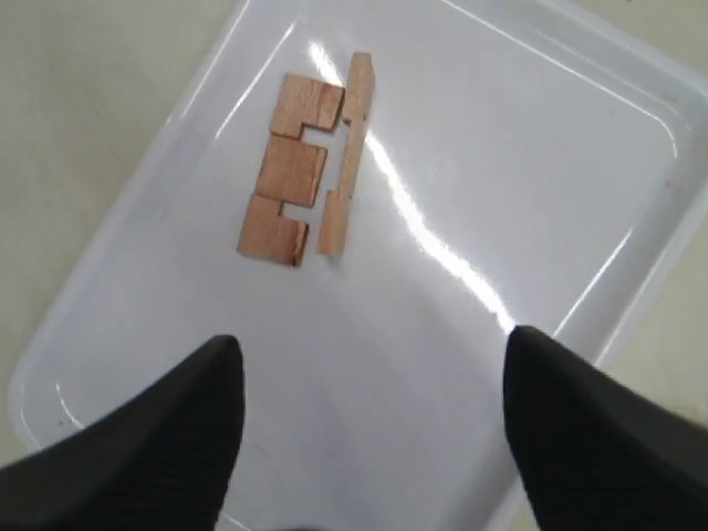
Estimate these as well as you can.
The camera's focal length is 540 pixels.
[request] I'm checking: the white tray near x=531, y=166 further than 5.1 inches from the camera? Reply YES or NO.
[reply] YES
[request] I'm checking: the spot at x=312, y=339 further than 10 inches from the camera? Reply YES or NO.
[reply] NO
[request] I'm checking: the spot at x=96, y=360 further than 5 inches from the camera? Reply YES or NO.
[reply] YES
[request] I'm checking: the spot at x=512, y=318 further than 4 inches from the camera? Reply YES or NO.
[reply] YES
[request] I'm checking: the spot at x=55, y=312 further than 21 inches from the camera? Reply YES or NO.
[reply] NO
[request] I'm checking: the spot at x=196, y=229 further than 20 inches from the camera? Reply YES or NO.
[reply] NO
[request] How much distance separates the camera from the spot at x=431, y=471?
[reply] Close to 8.6 inches.
